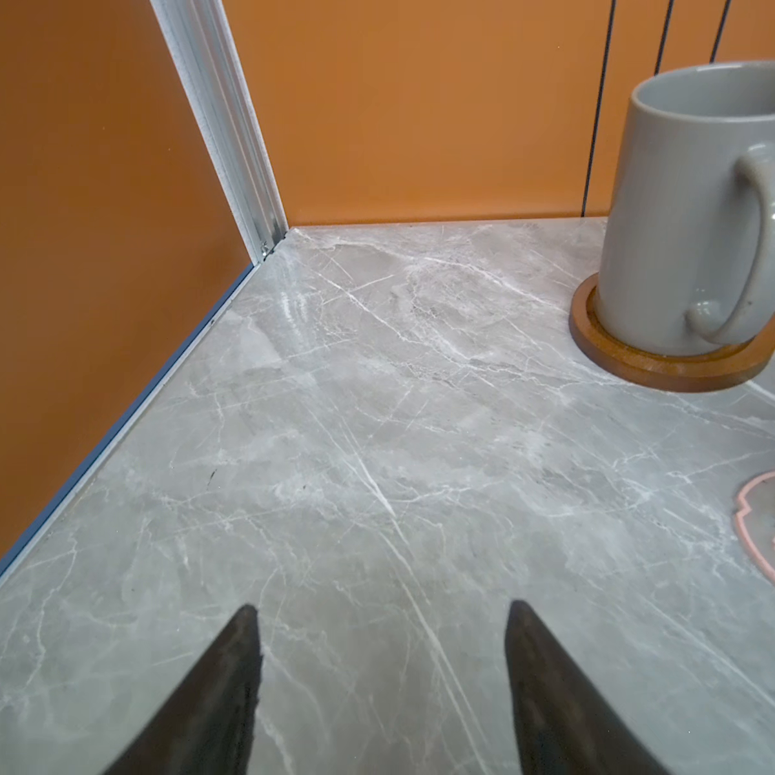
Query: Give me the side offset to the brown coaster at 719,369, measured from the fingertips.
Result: 7.1 in to the right
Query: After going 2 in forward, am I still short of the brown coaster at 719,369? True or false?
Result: True
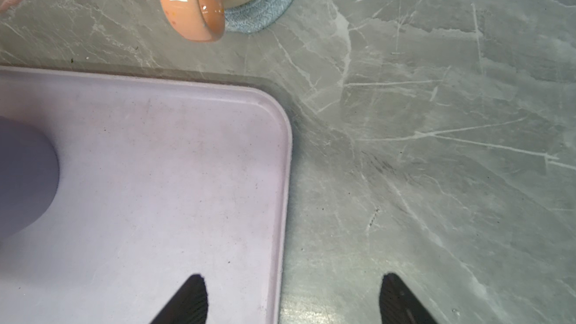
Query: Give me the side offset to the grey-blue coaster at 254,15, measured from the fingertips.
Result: 1.0 in to the left
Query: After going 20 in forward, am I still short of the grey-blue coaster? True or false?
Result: False
